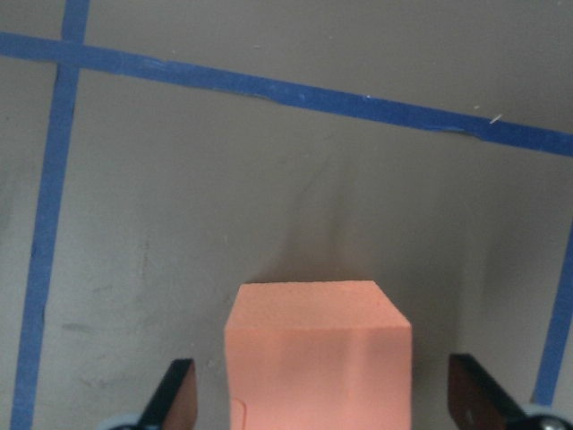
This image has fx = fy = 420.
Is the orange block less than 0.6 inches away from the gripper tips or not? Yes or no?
No

